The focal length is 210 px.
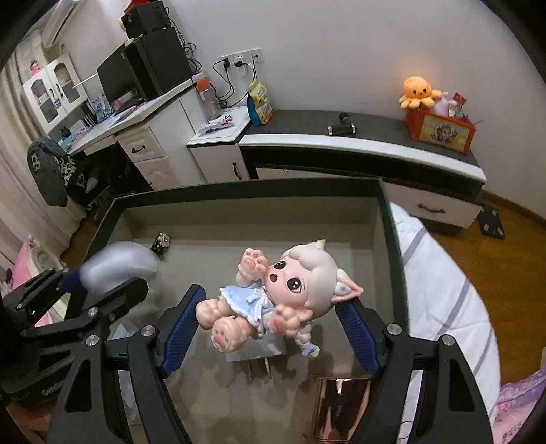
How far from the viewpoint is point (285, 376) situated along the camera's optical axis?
0.124m

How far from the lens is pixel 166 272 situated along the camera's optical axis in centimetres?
19.5

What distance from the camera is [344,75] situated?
75.9 cm

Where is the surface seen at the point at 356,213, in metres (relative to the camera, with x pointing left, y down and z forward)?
(-0.072, -0.017, 0.163)

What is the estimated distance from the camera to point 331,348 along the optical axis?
0.130 metres

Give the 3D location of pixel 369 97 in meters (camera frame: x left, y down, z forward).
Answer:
(-0.504, -0.685, 0.808)

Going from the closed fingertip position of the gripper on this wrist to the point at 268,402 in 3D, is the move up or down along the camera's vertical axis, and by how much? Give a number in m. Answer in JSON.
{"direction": "down", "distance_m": 0.083}

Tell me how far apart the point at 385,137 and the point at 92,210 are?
2661 millimetres

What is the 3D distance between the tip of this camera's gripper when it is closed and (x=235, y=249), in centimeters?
7.6

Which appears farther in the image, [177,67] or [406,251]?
[177,67]

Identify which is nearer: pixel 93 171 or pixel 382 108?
pixel 382 108

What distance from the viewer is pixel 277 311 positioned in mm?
90

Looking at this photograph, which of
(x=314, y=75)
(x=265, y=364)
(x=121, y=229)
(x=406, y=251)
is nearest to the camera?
(x=265, y=364)

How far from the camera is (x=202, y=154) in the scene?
3.305 ft

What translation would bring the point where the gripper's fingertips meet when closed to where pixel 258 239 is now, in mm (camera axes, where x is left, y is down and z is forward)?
(11, -31, 64)

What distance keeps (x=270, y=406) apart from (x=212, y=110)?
127.4cm

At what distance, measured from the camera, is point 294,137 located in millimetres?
836

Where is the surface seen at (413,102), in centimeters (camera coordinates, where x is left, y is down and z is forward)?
(-60.3, -55.0, 59.5)

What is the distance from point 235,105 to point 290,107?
331 mm

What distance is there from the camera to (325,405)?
80 millimetres

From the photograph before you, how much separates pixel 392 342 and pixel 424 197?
0.965 m

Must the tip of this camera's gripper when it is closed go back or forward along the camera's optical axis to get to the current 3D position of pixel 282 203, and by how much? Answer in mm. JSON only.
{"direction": "forward", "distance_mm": 43}

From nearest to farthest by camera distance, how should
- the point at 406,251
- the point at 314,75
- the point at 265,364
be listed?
the point at 265,364 → the point at 406,251 → the point at 314,75

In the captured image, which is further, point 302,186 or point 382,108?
point 382,108

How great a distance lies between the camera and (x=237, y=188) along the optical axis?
0.170 metres

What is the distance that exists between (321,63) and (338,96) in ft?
0.664

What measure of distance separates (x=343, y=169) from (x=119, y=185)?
173.6 centimetres
